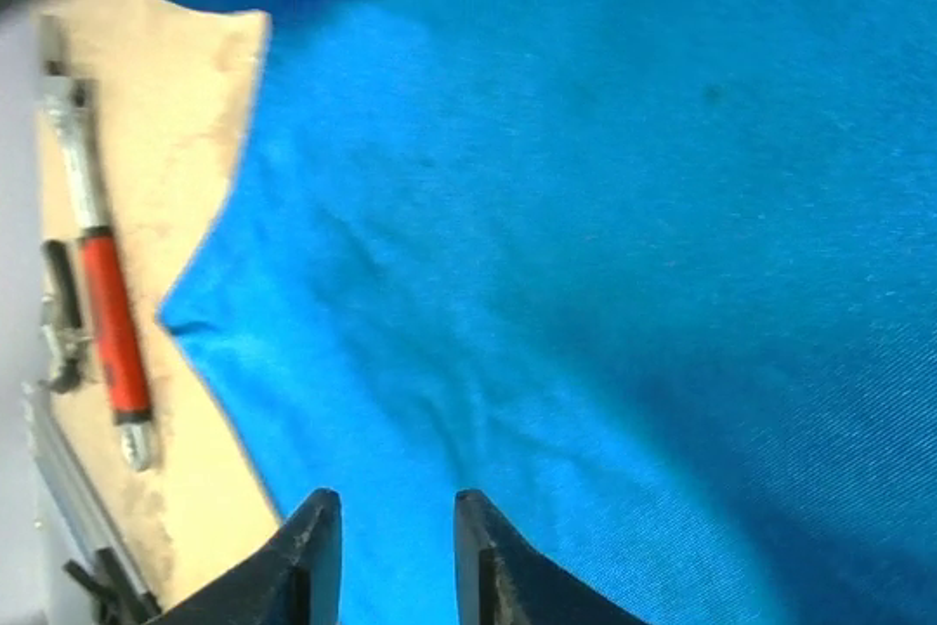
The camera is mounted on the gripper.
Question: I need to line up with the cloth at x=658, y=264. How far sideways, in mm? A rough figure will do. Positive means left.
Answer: -53

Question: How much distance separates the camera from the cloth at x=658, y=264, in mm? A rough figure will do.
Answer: 151

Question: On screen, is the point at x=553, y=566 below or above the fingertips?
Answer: below

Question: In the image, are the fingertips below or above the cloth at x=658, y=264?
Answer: below

